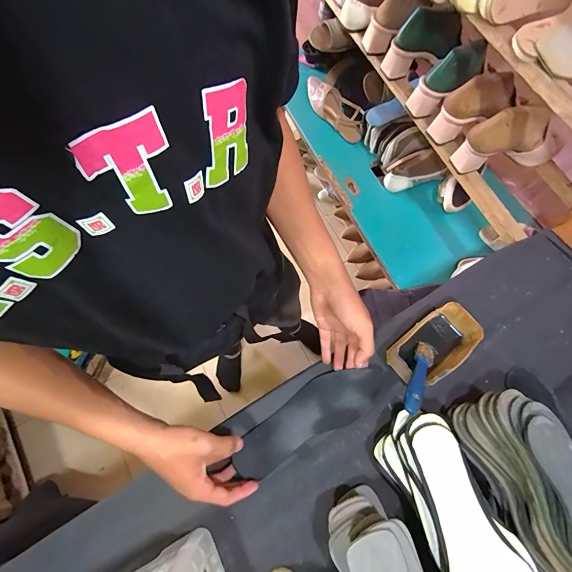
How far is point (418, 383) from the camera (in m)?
0.442
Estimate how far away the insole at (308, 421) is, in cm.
49.3
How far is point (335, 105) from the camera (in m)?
0.981
